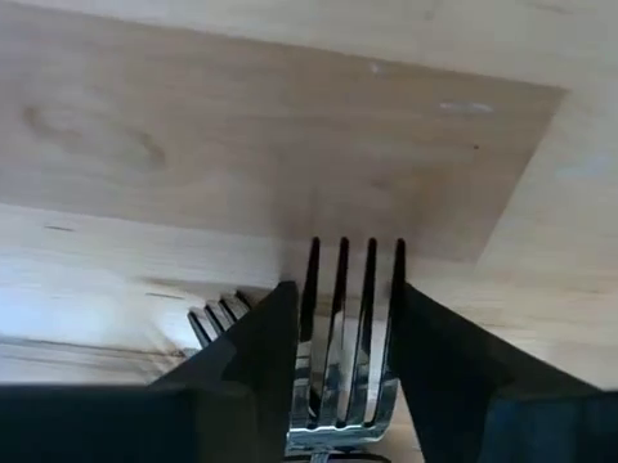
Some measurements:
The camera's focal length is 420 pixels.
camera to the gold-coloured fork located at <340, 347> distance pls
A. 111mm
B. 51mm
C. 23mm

A. 111mm

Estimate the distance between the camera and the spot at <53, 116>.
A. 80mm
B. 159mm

A. 80mm

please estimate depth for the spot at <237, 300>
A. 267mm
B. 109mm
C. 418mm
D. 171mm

B. 109mm

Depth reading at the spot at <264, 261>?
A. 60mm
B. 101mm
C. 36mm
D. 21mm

B. 101mm

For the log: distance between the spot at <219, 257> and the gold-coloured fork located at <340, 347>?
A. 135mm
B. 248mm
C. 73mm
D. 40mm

D. 40mm

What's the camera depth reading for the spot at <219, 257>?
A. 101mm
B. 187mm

A. 101mm

